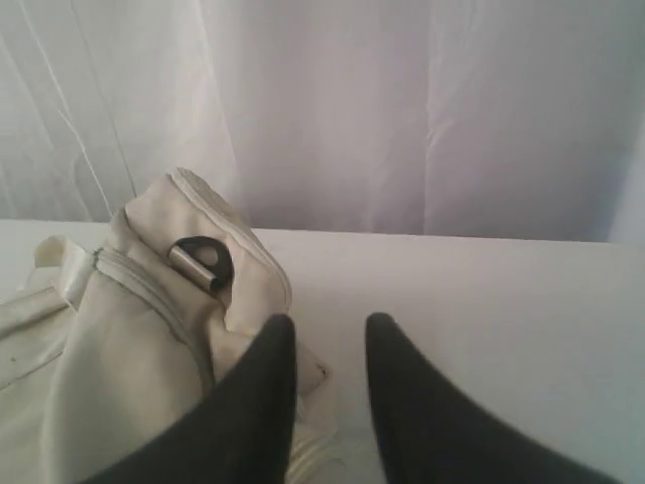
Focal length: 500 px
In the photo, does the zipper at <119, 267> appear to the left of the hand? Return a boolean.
true

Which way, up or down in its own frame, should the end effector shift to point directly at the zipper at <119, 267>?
down

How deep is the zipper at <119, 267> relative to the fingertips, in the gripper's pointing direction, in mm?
184

